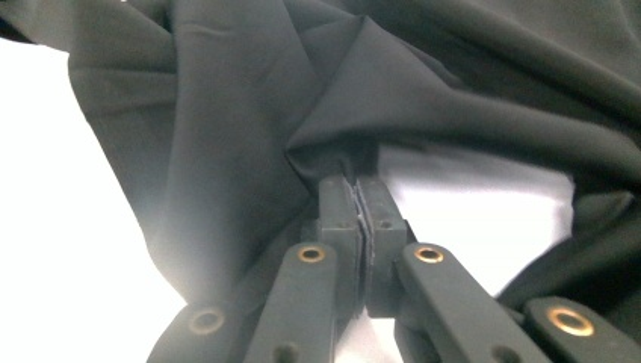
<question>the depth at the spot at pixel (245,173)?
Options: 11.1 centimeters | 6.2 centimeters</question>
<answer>11.1 centimeters</answer>
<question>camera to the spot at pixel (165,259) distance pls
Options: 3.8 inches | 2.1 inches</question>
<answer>3.8 inches</answer>
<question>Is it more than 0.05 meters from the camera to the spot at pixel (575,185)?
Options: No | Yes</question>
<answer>Yes</answer>
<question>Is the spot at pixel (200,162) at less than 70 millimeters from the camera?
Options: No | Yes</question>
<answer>No</answer>
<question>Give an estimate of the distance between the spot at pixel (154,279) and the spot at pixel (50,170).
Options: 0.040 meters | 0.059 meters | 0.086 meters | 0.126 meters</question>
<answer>0.086 meters</answer>
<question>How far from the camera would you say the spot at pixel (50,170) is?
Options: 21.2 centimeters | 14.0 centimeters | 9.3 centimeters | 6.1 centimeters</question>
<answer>14.0 centimeters</answer>
